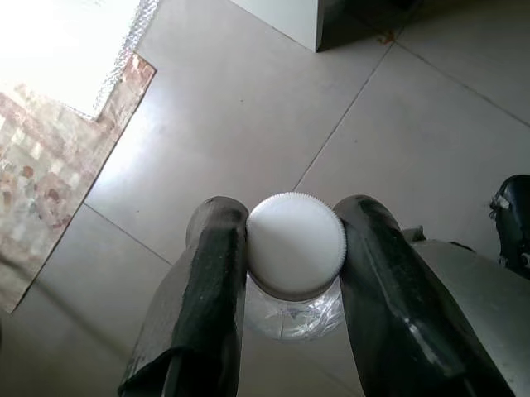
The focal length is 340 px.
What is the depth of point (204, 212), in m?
0.089
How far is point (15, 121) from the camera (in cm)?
69.7
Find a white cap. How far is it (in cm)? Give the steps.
Pixel: (296, 237)
Edge pixels: (293, 193), (300, 300)
Apparent size = sqrt((300 - 293)**2 + (300 - 193)**2) = 107 px
True size ~ 2.8 cm
Depth = focal length * true size / apparent size = 340 * 2.8 / 107 = 8.9 cm
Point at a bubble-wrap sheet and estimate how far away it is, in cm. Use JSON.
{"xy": [69, 49], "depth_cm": 65.8}
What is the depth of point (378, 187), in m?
0.618
